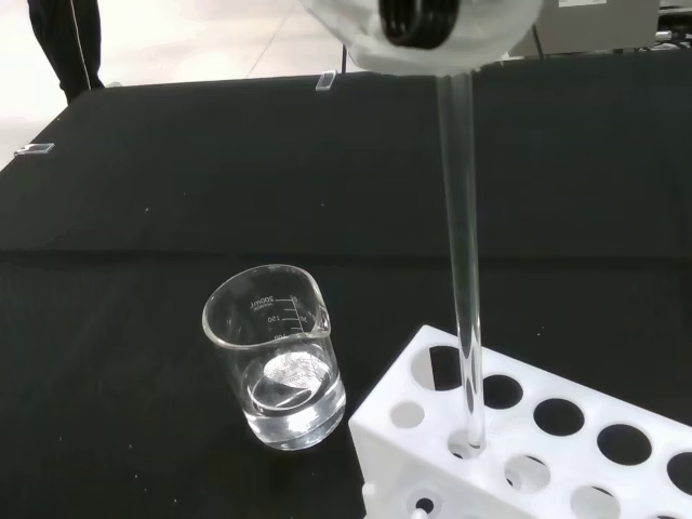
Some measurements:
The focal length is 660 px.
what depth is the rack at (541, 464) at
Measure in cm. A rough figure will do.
29 cm.
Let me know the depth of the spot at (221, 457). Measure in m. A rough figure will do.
0.42 m.
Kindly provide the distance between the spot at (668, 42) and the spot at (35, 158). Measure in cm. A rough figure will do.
235 cm.
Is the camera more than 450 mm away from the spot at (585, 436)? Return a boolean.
False
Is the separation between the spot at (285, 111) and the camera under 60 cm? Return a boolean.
False
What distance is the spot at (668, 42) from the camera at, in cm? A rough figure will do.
243 cm.
